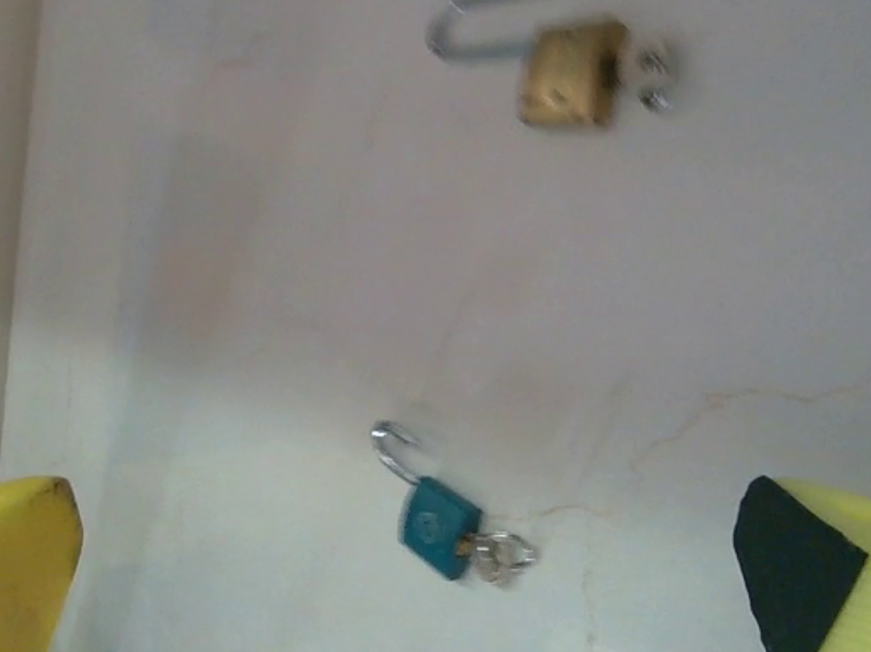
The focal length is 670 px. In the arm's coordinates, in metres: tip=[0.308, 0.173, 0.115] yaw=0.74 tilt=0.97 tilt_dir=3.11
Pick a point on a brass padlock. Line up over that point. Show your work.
Brass padlock: pixel (579, 63)
Where the gripper would land: (711, 455)
Gap right in the image ≈ -0.024 m
Gap up in the image ≈ 0.106 m
Image right, in the arm's axes = (cos(yaw), sin(yaw)) = (cos(0.74), sin(0.74)) = (0.738, 0.674)
Image up, in the arm's axes = (-sin(yaw), cos(yaw)) = (-0.674, 0.738)
Move = gap right · image right + gap up · image up = -0.024 · (0.738, 0.674) + 0.106 · (-0.674, 0.738) = (-0.089, 0.062) m
New position = tip + move = (0.308, 0.173) + (-0.089, 0.062) = (0.219, 0.235) m
Distance to move = √((-0.089)² + 0.062²) = 0.108 m
Lined up to begin with (within 0.02 m)? 0.108 ≥ 0.02, so no
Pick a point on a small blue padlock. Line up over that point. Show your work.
Small blue padlock: pixel (440, 520)
Where the gripper would land: (711, 455)
Gap right in the image ≈ -0.086 m
Gap up in the image ≈ -0.027 m
Image right, in the arm's axes = (cos(yaw), sin(yaw)) = (cos(0.74), sin(0.74)) = (0.738, 0.674)
Image up, in the arm's axes = (-sin(yaw), cos(yaw)) = (-0.674, 0.738)
Move = gap right · image right + gap up · image up = -0.086 · (0.738, 0.674) + (-0.027) · (-0.674, 0.738) = (-0.045, -0.078) m
New position = tip + move = (0.308, 0.173) + (-0.045, -0.078) = (0.263, 0.095) m
Distance to move = √((-0.045)² + (-0.078)²) = 0.090 m
Lined up to begin with (within 0.02 m)? 0.090 ≥ 0.02, so no
